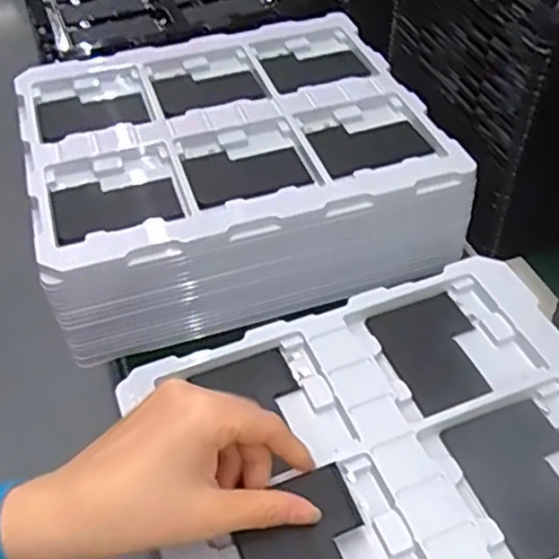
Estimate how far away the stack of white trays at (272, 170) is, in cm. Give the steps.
Edges: (33, 246), (477, 167)
True span ≈ 38.8 cm
Span in pixels = √((477 - 33)² + (246 - 167)²) = 451 px
Focal length ≈ 680 px
Distance = focal length · true span / span in pixels = 680 · 38.8 / 451 = 58.5 cm
